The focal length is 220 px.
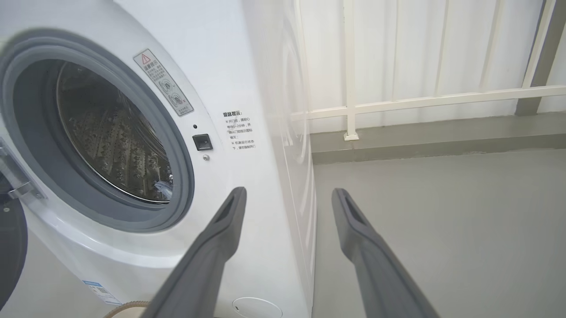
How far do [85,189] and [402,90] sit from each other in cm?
128.2

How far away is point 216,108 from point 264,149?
70 mm

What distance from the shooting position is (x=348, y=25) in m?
0.93

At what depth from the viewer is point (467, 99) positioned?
1.00 meters

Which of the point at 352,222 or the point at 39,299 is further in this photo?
the point at 39,299

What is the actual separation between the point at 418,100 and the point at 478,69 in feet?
0.91

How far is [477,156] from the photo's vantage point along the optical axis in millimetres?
958

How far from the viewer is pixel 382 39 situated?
0.98m

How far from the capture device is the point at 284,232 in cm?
32.8

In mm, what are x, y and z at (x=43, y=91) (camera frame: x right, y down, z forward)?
(-407, -146, 355)

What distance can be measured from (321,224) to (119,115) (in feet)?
2.42

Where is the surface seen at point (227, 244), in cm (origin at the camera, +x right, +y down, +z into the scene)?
(-2.0, 2.6, 8.2)

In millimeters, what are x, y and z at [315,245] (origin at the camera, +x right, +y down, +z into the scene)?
(112, 224, 695)

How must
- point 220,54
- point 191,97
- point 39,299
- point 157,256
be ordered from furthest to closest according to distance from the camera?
point 39,299 > point 157,256 > point 191,97 > point 220,54

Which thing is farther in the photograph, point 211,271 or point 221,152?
point 221,152

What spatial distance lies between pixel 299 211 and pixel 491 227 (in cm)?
65.7

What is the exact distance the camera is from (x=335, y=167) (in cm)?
110.9

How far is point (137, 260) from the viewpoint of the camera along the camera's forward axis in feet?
1.49

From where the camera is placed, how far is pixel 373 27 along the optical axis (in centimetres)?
96.4

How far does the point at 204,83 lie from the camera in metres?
0.23

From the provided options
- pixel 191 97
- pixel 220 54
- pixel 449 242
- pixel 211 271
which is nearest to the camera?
pixel 211 271

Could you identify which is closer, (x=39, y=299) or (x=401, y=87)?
(x=39, y=299)

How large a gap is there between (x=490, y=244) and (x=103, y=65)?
930 mm
